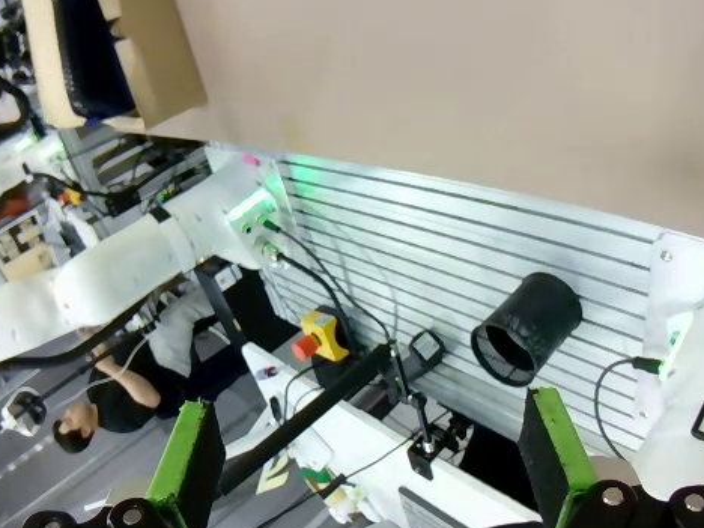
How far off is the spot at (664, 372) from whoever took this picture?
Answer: 40 centimetres
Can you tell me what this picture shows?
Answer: A tilted view past two gripper fingers shows white robot arms by a grooved metal work surface with a black cylindrical container on it, and a cluttered room with a person in dark clothes in the background.
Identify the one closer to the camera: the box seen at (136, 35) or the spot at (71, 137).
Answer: The box seen at (136, 35)
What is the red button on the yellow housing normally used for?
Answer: Stopping a machine in an emergency
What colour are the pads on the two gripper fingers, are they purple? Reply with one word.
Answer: Green
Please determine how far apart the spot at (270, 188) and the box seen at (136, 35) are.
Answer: 41 centimetres
